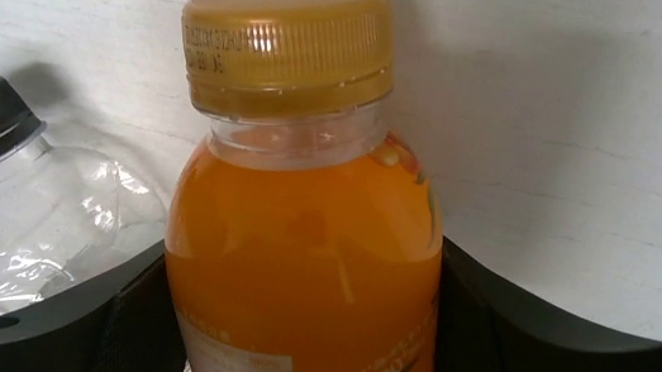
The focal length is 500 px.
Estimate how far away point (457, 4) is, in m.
0.105
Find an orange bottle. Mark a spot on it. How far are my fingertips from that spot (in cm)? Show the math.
Where the fingertips would meet: at (312, 233), depth ≈ 14.9 cm
Orange bottle: at (300, 247), depth ≈ 9.0 cm
Ahead = object depth − fingertip depth = 9.0 − 14.9 = -5.9 cm
Right of the fingertips ≈ 0.0 cm
Down from the fingertips ≈ -0.4 cm
Straight-line distance = √(ahead² + right² + down²) = √((-5.9)² + 0.0² + (-0.4)²) = 5.9 cm
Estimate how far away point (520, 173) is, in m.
0.130
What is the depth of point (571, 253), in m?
0.143
